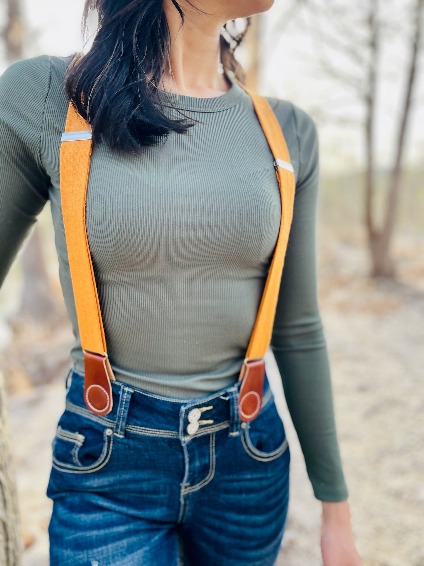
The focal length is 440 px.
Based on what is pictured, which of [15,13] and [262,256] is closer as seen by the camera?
[262,256]

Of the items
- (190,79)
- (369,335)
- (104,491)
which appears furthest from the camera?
(369,335)

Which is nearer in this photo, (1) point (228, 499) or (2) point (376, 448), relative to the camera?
(1) point (228, 499)

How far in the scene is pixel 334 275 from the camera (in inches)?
301

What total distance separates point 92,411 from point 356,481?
7.65 ft

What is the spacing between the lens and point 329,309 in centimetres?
605

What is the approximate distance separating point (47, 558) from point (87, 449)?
140 centimetres

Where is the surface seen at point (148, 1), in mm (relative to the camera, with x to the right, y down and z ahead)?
(-132, -583, 912)

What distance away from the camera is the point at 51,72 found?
838 mm

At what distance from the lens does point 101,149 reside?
2.69ft

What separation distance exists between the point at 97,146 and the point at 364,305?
5727 mm

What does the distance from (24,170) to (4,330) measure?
7.60 m

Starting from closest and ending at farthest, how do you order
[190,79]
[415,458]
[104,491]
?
[104,491], [190,79], [415,458]

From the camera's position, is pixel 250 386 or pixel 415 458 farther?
pixel 415 458

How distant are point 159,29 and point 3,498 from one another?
113cm

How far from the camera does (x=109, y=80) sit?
0.86 m

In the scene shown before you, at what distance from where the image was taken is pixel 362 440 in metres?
3.10

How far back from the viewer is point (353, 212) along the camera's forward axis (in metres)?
10.2

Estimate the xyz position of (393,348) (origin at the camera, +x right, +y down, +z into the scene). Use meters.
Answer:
(1.92, 0.70, 4.65)

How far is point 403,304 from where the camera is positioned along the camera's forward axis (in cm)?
590

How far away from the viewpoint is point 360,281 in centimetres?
701

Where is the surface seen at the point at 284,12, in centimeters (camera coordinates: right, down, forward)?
(80, -299, 487)

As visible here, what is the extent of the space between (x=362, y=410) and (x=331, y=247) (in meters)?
6.81
